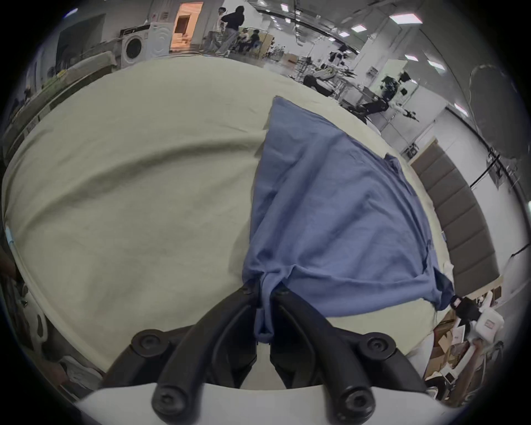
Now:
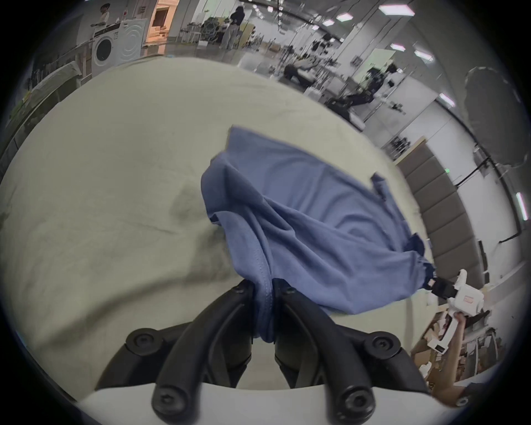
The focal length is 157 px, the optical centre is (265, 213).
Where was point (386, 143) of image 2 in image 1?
[402, 150]
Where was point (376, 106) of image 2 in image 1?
[392, 115]
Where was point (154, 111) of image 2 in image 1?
[215, 81]
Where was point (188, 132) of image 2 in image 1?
[246, 94]
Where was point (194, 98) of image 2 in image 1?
[243, 80]
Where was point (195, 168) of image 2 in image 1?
[257, 110]
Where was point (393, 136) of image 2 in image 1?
[409, 143]
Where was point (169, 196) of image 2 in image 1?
[241, 116]
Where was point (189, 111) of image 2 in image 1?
[242, 85]
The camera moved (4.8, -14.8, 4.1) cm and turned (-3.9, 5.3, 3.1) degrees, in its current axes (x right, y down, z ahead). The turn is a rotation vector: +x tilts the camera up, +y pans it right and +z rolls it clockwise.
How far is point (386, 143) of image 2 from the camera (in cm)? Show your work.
Match in image 1: (402, 150)
Lens distortion: too large to triangulate
Depth by eye ≈ 208.2 cm
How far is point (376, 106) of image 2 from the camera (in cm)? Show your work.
Match in image 1: (392, 115)
Lens distortion: too large to triangulate
Depth by eye ≈ 225.2 cm
